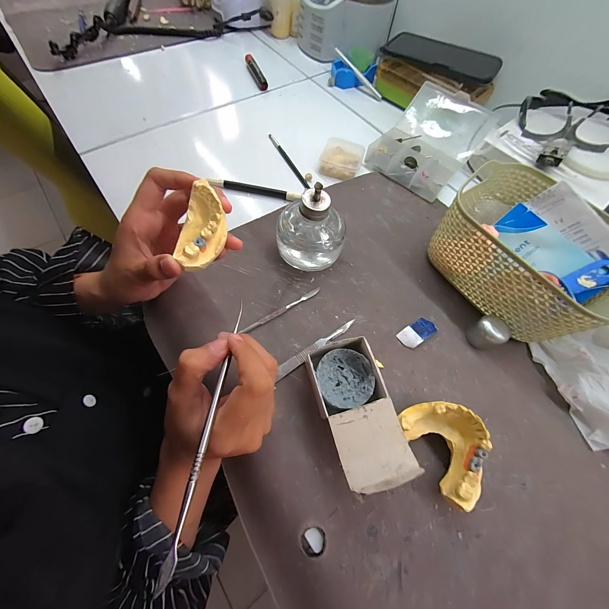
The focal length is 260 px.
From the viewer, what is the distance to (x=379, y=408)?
8.03 inches

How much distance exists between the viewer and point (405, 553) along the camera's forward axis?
0.636ft

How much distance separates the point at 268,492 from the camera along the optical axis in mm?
210

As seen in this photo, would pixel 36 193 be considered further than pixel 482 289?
Yes

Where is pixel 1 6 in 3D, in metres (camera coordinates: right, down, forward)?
(-0.573, -0.565, 0.488)

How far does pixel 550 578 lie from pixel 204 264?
0.349m

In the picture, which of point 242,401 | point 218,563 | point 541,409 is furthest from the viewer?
point 541,409

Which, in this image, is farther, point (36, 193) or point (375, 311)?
point (36, 193)

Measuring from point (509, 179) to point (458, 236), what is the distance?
4.03 inches

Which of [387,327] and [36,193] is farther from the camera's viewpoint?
[36,193]

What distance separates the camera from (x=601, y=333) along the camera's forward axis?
0.264 metres

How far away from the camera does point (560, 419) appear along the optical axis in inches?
9.41

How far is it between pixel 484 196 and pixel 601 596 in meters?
0.355

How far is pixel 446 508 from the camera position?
207 millimetres

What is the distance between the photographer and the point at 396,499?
0.209 meters

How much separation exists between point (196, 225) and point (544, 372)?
0.350 m

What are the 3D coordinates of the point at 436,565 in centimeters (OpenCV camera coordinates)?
(9.9, 19.5, 19.2)

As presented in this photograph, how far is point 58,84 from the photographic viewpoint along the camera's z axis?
508 mm

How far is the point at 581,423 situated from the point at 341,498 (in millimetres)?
232

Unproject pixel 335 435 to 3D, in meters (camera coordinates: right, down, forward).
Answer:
(0.024, 0.100, 0.196)

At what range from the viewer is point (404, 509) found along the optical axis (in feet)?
0.675

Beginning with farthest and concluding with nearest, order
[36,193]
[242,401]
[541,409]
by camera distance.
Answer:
[36,193], [541,409], [242,401]

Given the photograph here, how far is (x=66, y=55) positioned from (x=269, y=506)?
716 millimetres
